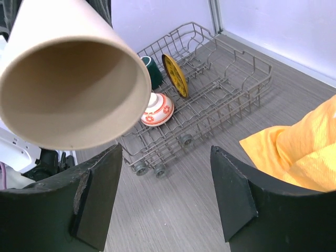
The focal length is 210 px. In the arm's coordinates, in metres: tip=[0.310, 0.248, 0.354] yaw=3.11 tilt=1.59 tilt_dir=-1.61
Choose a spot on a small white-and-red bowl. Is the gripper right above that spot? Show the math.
Small white-and-red bowl: pixel (157, 111)
Spot straight below the gripper: (221, 245)
Gap right in the picture ≈ -0.120 m
Gap up in the picture ≈ 0.333 m
Picture right, in the arm's axes = (cos(yaw), sin(yaw)) = (cos(3.11), sin(3.11)) = (-1.000, 0.032)
Picture up, in the arm's axes = (-sin(yaw), cos(yaw)) = (-0.032, -1.000)
Move = gap right × picture right + gap up × picture up = -0.120 × (-1.000, 0.032) + 0.333 × (-0.032, -1.000) = (0.109, -0.337) m
Goal = tip + move = (0.310, 0.248) + (0.109, -0.337) = (0.419, -0.089) m
Length of the move = √(0.109² + (-0.337)²) = 0.354 m
Lined up (within 0.02 m)? 0.354 ≥ 0.02, so no
